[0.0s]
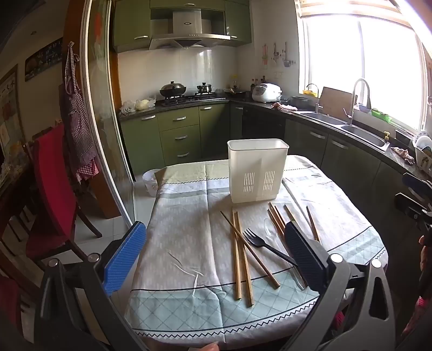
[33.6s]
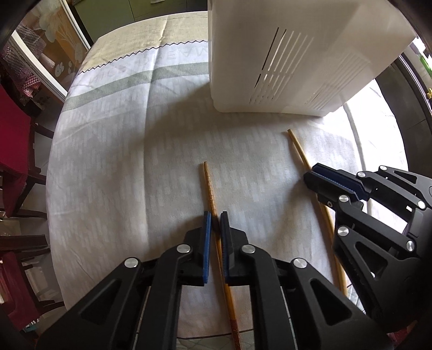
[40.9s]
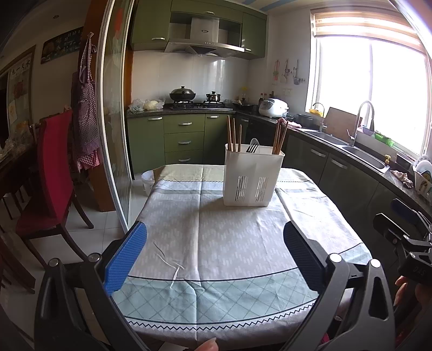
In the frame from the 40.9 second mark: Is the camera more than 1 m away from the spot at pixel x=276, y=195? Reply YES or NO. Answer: NO
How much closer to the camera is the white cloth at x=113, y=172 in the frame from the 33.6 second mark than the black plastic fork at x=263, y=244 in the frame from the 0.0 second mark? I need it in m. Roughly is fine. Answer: 0.2 m
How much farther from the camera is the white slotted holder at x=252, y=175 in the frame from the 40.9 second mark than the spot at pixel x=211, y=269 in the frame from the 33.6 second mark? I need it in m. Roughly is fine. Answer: 0.3 m
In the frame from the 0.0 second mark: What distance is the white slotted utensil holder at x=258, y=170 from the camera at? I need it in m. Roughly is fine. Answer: Approximately 0.4 m
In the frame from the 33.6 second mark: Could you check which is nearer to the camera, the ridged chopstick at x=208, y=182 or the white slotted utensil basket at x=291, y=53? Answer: The white slotted utensil basket
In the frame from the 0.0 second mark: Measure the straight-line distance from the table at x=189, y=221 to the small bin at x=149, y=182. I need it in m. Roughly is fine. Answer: Approximately 1.3 m
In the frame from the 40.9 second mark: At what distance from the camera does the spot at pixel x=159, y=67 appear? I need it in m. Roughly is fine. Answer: Approximately 1.8 m
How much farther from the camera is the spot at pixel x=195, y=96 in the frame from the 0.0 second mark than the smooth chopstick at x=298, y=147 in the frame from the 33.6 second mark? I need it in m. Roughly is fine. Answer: 1.8 m
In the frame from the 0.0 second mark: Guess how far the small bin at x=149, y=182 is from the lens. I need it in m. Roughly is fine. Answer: Approximately 1.5 m
